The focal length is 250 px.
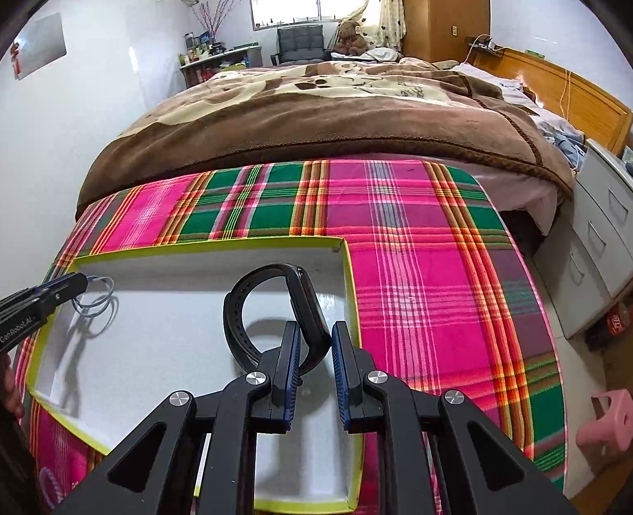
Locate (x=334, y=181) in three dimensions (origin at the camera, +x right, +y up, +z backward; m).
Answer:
(0.019, 0.080, -0.254)

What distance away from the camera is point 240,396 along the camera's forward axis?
2.50 inches

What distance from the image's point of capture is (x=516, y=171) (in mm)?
474

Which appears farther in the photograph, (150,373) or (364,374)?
(150,373)

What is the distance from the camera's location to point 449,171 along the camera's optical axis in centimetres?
25.9

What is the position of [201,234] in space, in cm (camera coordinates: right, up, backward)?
(-10.9, 2.2, -21.9)

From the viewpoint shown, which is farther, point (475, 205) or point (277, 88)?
point (277, 88)

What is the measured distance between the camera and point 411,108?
1.881 ft

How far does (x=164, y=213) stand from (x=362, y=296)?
238 millimetres

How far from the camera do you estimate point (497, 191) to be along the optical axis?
51.6cm

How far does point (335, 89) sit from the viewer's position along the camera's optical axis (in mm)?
699

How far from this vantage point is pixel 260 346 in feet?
0.48

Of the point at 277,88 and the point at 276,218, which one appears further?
the point at 277,88

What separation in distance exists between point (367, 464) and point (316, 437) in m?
0.03

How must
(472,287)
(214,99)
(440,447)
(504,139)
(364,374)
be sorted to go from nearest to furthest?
(440,447), (364,374), (472,287), (504,139), (214,99)

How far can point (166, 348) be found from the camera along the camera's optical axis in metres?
0.14

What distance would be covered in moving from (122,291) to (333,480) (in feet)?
0.73

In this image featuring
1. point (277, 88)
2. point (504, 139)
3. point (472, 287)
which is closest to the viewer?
point (472, 287)

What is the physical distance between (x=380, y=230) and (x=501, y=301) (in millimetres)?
116

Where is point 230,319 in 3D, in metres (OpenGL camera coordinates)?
(-0.049, -0.035, -0.133)

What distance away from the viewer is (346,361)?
8.4 centimetres

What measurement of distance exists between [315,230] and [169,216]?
16.9 cm

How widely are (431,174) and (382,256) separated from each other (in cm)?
14.3
